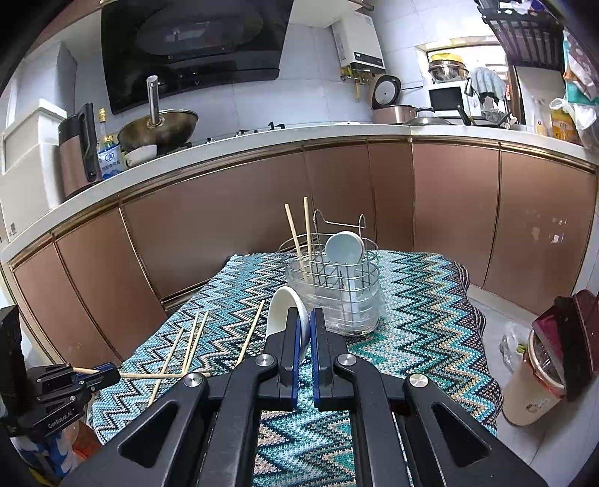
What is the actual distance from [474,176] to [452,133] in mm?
207

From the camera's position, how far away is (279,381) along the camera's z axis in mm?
74

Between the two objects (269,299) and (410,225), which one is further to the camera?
(410,225)

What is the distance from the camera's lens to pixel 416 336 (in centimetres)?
30.5

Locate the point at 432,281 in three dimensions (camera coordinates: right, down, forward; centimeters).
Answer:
(25.5, 5.3, 41.2)

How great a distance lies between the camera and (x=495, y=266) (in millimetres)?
767

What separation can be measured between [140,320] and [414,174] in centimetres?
129.3

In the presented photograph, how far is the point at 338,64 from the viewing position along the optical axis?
3.863ft

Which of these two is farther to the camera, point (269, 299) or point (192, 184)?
point (192, 184)

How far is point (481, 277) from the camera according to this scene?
0.851 meters

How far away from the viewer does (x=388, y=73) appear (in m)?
1.272

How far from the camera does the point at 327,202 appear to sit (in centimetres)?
79.9

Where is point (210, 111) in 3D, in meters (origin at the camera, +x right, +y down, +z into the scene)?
(-0.488, -0.737, 0.946)

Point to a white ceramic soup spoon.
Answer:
(283, 311)

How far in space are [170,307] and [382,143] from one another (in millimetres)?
993

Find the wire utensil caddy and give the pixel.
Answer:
(337, 288)

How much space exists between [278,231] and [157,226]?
1.237ft

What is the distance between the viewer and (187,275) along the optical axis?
0.621 meters

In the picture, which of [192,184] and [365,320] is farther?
[192,184]
